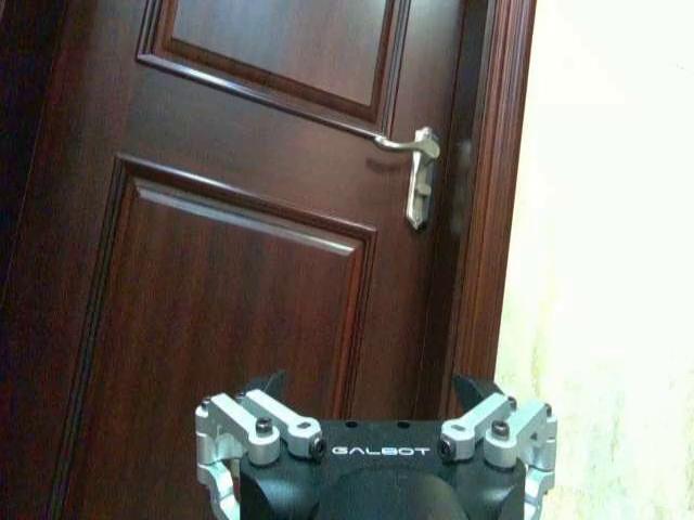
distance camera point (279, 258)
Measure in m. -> Approximately 0.619 m
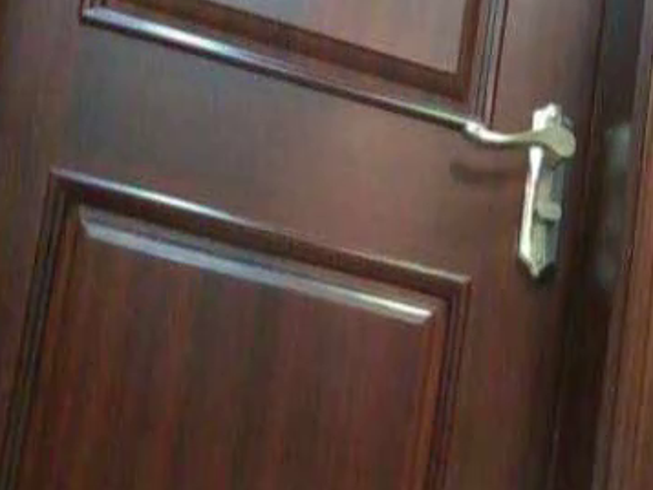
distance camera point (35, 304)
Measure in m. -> Approximately 0.632 m
